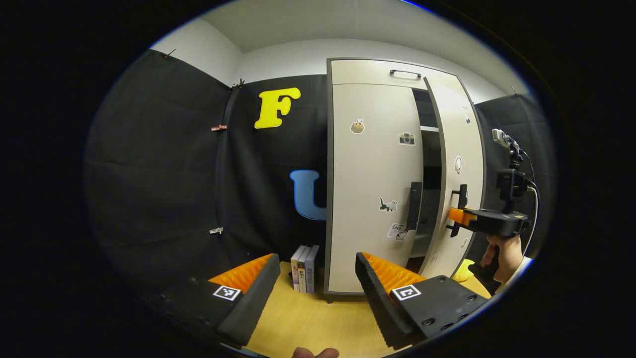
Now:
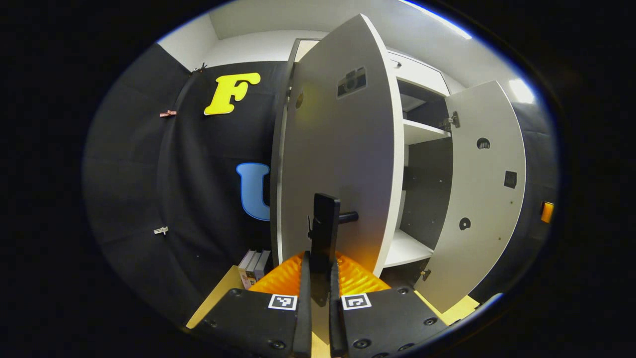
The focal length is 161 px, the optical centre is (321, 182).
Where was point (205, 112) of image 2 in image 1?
[256, 126]
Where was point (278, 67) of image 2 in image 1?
[314, 80]
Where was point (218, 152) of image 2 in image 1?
[272, 161]
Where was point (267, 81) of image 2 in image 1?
[307, 95]
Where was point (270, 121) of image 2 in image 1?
[316, 132]
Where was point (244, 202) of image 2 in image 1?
[297, 204]
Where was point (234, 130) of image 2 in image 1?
[284, 141]
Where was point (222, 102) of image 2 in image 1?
[270, 116]
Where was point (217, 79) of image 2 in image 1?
[260, 95]
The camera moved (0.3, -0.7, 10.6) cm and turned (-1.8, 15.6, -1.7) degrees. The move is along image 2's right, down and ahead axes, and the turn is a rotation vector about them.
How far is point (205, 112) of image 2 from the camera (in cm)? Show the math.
Match in image 1: (256, 126)
Lens distortion: too large to triangulate
Estimated depth ≈ 59.4 cm
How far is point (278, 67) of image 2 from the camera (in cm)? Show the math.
Match in image 1: (314, 80)
Lens distortion: too large to triangulate
Estimated depth ≈ 67.2 cm
